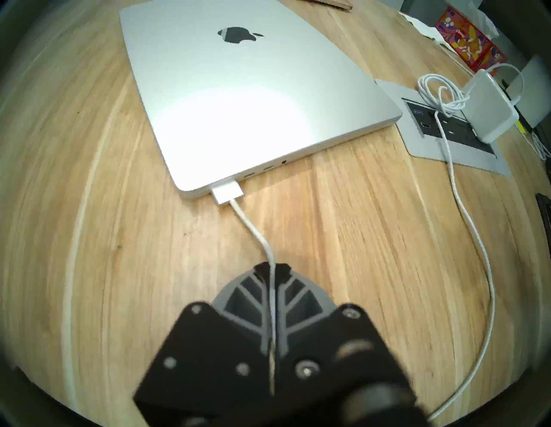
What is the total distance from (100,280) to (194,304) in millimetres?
75

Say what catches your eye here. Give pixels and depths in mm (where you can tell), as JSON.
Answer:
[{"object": "flat plug", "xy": [226, 193], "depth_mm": 132}, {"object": "cable", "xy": [253, 232]}]

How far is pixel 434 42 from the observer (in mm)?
410

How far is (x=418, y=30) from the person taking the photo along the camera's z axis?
0.427 meters

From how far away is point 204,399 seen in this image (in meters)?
0.044

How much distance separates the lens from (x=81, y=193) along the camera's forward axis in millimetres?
122

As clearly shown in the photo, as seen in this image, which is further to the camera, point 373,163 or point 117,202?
point 373,163

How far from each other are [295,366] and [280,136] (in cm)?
14.0

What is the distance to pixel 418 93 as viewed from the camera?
255mm

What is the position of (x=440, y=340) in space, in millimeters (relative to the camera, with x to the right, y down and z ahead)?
(126, 97, 133)

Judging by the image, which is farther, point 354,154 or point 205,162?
point 354,154

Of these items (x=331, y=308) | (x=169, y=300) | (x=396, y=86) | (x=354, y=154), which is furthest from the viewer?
(x=396, y=86)

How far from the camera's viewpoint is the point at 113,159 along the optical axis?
5.33 inches

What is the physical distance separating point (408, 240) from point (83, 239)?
0.233 metres

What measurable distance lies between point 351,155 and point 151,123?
6.34 inches

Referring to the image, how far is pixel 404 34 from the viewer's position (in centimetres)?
36.6

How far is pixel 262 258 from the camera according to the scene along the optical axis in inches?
5.21

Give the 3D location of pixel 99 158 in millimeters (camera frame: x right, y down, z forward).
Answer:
(-127, -41, 133)
